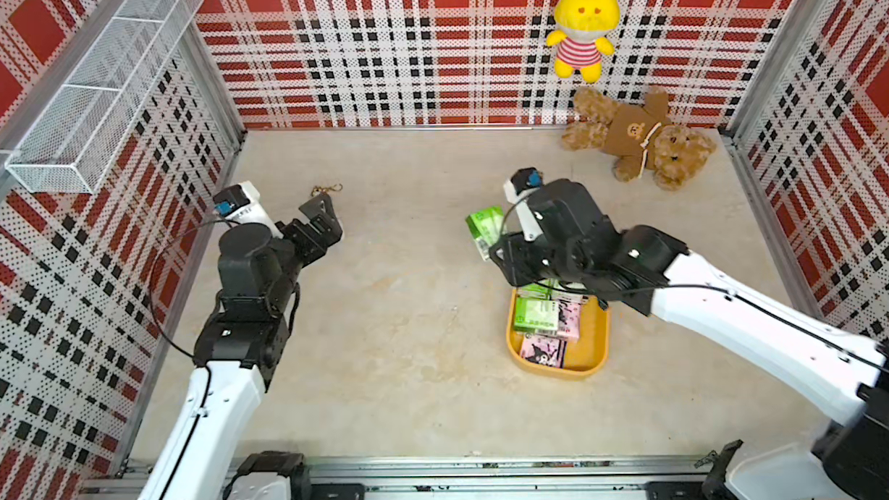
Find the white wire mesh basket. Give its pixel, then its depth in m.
(70, 148), 0.696 m
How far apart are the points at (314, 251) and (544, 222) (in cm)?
31.6
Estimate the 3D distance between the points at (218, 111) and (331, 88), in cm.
25.5
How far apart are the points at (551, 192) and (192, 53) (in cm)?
83.8
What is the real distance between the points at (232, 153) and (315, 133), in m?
0.205
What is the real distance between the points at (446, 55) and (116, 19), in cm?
59.1
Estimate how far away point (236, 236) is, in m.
0.592
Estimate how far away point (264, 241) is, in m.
0.586
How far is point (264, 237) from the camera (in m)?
0.591
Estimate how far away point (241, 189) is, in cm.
68.7
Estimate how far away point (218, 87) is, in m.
1.160
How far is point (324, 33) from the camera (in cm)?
108.8
